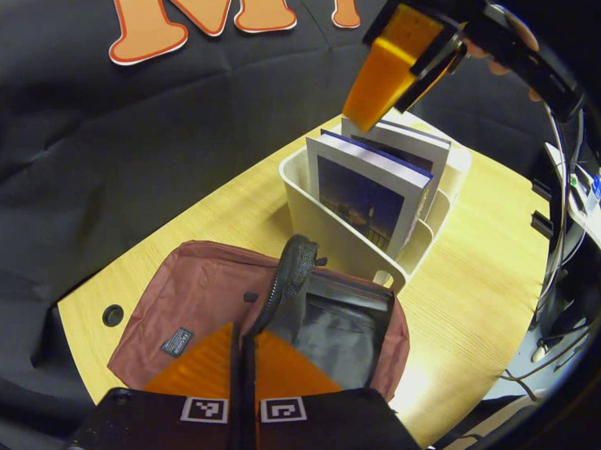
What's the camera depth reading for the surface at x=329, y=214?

34.0 centimeters

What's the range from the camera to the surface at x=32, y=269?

28.6 centimeters

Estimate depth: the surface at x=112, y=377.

29.1 centimeters

